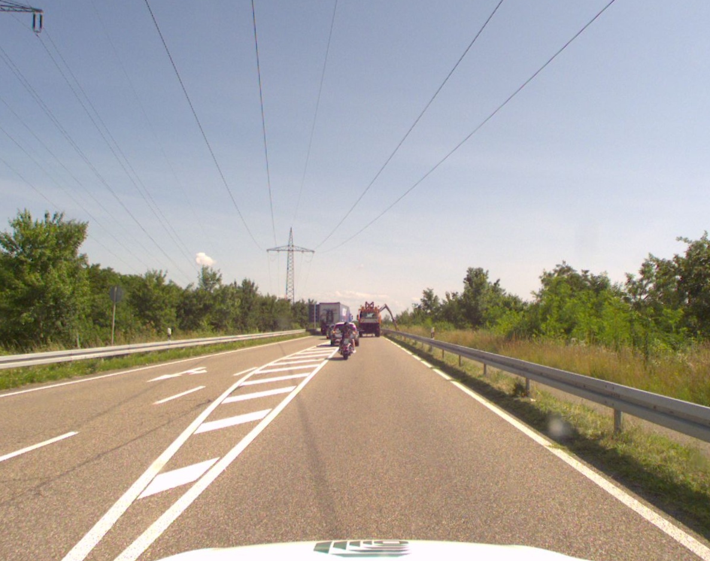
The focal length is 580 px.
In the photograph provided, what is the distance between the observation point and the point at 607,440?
6.86 meters

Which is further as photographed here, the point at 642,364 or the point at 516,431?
the point at 642,364

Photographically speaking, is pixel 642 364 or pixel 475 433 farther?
pixel 642 364

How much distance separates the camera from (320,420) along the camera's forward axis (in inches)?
351

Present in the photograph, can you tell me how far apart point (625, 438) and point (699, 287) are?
862 inches

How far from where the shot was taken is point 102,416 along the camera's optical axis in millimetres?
9531

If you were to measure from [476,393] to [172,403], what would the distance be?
6066 millimetres

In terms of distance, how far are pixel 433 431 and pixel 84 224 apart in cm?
2052

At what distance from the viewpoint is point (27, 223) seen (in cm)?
2360

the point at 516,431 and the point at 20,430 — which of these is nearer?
the point at 516,431

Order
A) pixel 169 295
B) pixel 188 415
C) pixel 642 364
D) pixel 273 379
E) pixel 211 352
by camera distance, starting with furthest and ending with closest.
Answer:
1. pixel 169 295
2. pixel 211 352
3. pixel 273 379
4. pixel 642 364
5. pixel 188 415

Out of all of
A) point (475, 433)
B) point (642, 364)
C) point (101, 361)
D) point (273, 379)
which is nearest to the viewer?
point (475, 433)

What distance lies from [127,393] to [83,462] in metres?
6.69

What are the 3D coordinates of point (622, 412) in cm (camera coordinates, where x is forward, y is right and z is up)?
(712, 332, -163)

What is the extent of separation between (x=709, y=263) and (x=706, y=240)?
11.2 feet

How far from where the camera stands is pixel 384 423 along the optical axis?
27.8ft

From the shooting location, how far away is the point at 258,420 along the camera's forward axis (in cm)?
891

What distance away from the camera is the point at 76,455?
6640mm

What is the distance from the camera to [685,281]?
2504 cm

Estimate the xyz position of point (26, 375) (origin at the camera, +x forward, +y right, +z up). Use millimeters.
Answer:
(14374, -8219, -2358)

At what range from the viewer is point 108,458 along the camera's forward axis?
6497 mm

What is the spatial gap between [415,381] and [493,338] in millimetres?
14159

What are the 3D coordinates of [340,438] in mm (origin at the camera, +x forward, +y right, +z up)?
(7507, -187, -2058)
